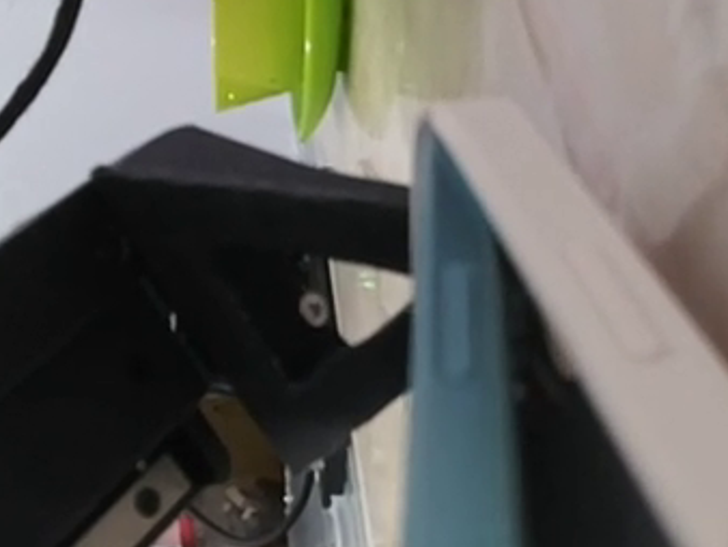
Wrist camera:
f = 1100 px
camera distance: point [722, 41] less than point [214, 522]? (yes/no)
Yes
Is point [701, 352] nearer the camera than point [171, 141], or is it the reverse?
Point [701, 352]
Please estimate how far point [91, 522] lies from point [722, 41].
Approximately 13.8 centimetres
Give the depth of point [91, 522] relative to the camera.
Approximately 19.4 centimetres
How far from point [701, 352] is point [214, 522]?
Approximately 103.9 centimetres
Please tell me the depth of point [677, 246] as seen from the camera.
Approximately 12.8 centimetres
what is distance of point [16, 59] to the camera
Approximately 71.3 centimetres
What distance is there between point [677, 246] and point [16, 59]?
Approximately 65.9 centimetres
